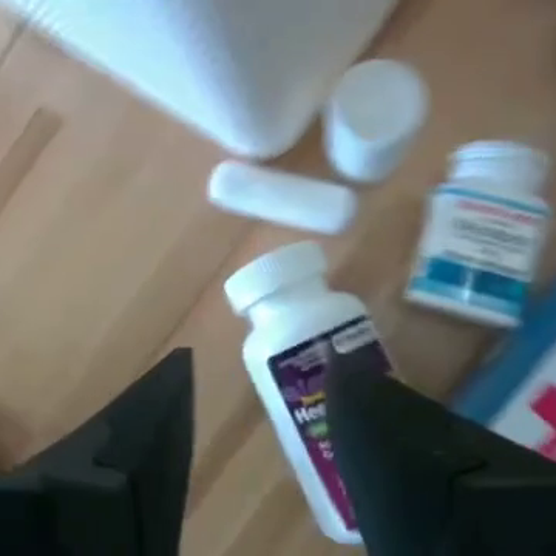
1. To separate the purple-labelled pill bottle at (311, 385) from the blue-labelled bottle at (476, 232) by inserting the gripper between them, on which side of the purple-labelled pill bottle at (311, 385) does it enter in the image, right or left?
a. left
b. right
b.
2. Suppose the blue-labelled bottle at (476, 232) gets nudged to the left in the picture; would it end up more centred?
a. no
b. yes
b.
